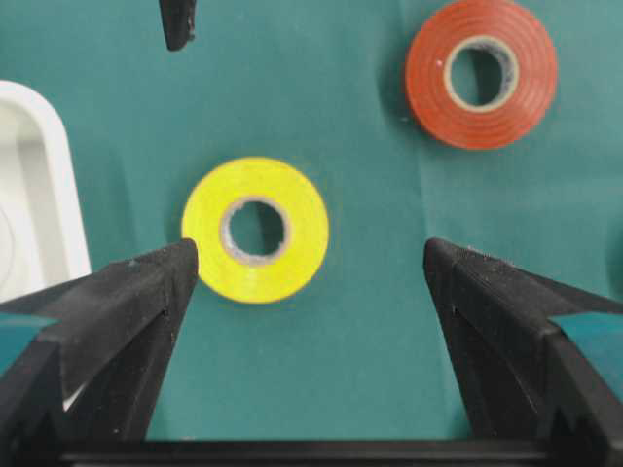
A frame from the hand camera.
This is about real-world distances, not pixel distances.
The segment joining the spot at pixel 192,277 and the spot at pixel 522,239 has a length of 8.8 inches.
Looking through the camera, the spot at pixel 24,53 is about 12.9 inches away.
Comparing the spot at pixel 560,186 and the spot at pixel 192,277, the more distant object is the spot at pixel 560,186.
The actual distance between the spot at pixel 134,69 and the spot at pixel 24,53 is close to 2.4 inches.
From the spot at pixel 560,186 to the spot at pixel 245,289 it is 6.9 inches.
